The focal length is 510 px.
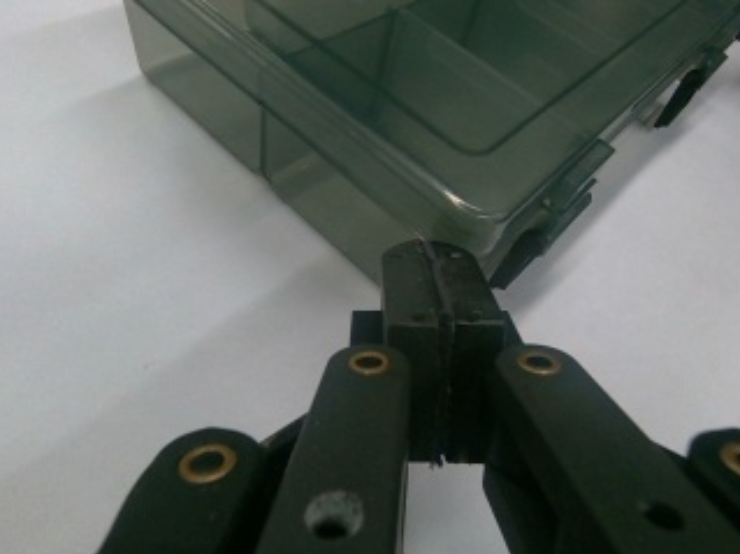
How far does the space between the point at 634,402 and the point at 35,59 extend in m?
0.21

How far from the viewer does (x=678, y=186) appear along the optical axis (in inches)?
7.37

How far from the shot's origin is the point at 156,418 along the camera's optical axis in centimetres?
10.9

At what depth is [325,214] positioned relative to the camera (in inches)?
5.29

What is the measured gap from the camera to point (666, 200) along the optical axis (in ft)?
0.59

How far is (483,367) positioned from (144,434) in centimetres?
7.5

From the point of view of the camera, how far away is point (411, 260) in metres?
0.09

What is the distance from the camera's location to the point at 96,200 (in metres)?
0.14

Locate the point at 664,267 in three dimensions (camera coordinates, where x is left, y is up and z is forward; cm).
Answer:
(-9.6, 0.3, 16.3)

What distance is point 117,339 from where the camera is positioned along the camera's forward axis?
0.385ft

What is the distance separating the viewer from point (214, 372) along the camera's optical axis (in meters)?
0.12

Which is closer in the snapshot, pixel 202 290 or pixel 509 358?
pixel 509 358

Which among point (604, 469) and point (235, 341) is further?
point (235, 341)

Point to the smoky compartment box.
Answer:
(425, 105)

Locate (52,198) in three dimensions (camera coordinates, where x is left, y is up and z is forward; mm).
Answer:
(86, 21, 135)

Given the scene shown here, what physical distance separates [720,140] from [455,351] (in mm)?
202

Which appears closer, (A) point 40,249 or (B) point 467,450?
(B) point 467,450
